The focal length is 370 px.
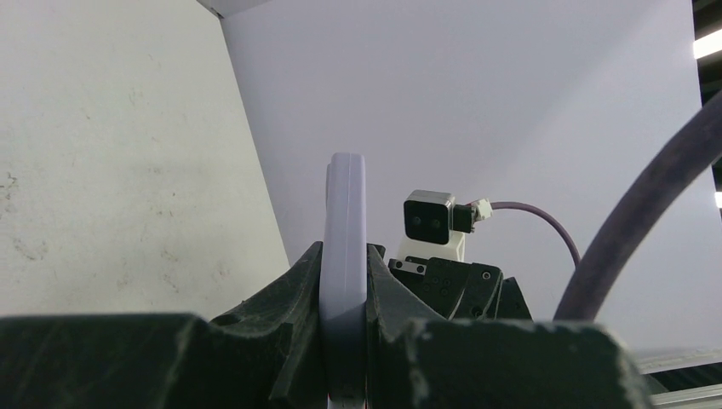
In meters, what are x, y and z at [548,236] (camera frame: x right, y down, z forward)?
(0.401, 0.057, 0.774)

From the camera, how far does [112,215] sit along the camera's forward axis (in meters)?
0.371

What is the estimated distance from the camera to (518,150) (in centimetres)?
76.2

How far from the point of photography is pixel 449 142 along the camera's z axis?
77.7 centimetres

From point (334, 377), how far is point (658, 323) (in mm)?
965

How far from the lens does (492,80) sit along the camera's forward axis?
758 millimetres

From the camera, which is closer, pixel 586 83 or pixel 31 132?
pixel 31 132

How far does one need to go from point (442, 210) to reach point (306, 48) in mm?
627

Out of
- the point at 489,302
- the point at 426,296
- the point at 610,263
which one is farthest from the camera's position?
the point at 426,296

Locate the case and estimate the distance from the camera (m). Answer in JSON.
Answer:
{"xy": [345, 213], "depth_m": 0.110}

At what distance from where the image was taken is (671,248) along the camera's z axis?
0.767 metres

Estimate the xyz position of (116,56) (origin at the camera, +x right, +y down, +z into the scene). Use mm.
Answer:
(-290, -182, 435)

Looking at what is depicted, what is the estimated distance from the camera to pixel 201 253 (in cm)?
49.9

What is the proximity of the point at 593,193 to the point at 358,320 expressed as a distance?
0.820 metres

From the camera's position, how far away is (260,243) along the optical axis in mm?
687

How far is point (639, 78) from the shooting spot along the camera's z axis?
0.727m

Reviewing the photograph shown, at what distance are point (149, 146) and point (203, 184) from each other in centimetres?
11.0
